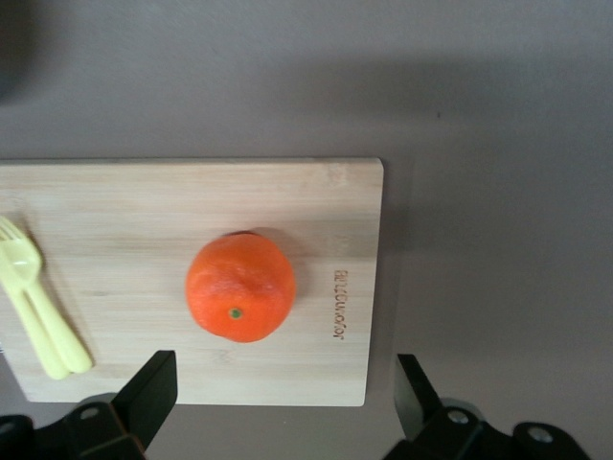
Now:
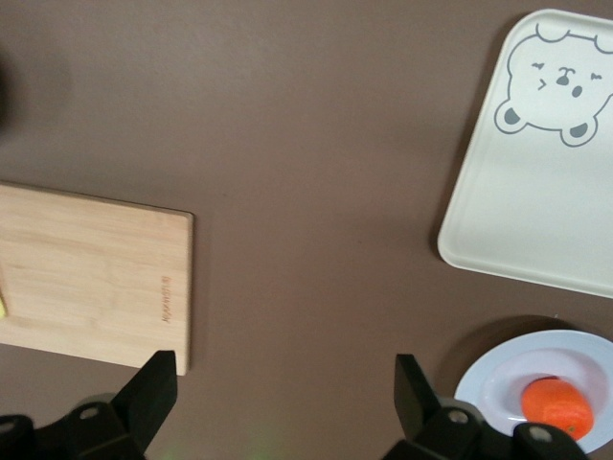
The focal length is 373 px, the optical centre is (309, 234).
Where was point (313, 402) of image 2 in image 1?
[543, 409]
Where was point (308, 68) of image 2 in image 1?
out of view
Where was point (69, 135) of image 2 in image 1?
[158, 51]
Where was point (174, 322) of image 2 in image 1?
[350, 336]
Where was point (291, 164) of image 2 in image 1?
[567, 35]
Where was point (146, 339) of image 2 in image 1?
[306, 367]
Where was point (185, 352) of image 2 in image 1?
[366, 375]
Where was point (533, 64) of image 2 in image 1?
out of view
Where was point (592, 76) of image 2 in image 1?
out of view
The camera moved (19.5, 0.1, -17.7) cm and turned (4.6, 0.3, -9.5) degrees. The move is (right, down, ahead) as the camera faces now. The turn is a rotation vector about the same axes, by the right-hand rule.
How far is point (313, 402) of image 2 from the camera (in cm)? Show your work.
Match in image 1: (543, 409)
Lens distortion: small
Corrected for the turn = (543, 409) rotated by (-4.6, -0.3, 9.5) degrees = (515, 485)
Disparity in x = 515 - 313 = 202 px
Pixels from centre = 515 - 309 = 206 px
Depth = (focal length * move right - pixels from centre * move ahead) / disparity = (373 * 19.5 - 206 * (-17.7)) / 202 = (7273.5 - (-3646.2)) / 202 = 10919.7 / 202 = 54.1 cm
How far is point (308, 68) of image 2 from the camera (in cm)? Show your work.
Match in image 1: out of view, so can't triangulate
Depth ≈ 37.6 cm
